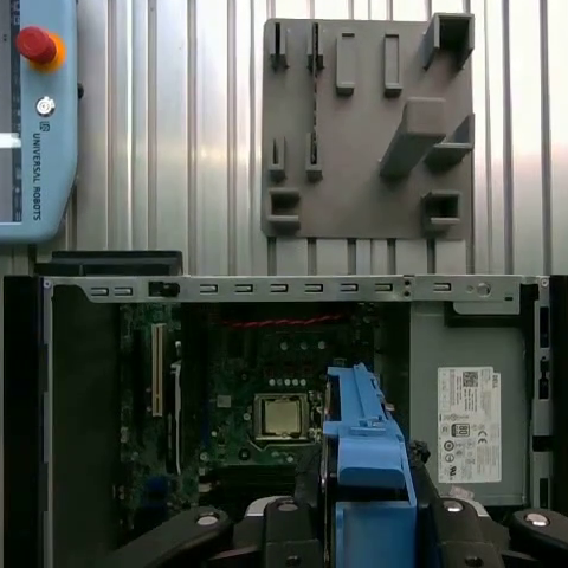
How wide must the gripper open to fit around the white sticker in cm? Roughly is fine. 4
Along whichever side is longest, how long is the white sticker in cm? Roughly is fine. 8
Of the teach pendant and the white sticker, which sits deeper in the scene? teach pendant
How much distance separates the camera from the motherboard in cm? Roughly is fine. 45
